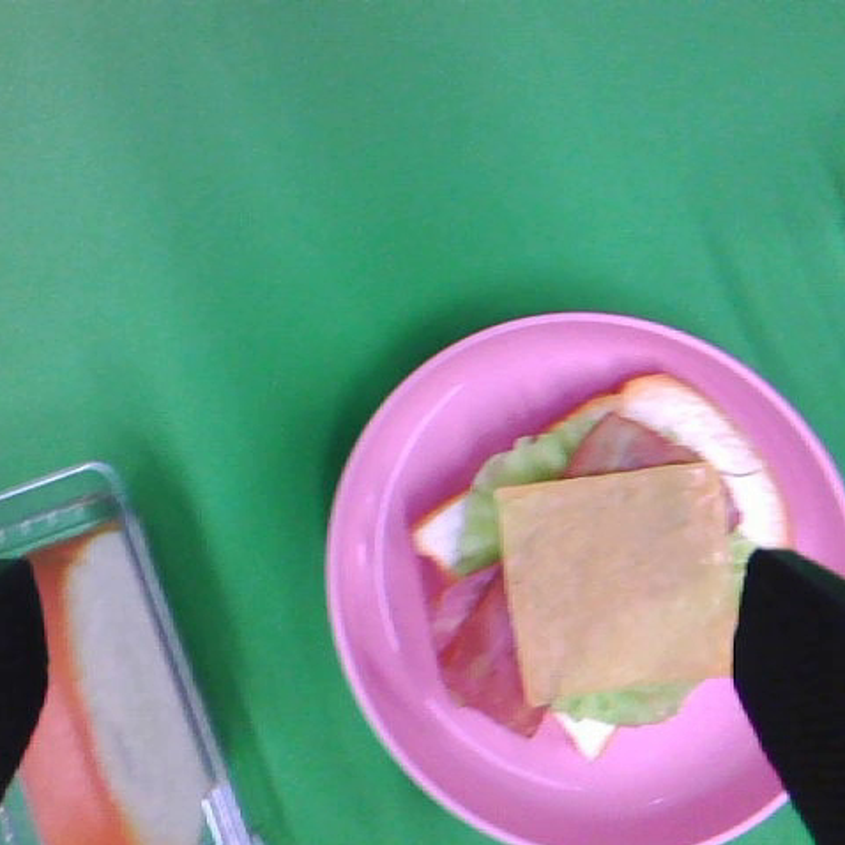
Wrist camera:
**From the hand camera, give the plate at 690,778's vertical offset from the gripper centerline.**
19.2 cm down

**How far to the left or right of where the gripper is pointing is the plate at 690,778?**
11.9 cm right

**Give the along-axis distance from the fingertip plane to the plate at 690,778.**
roughly 16.3 cm

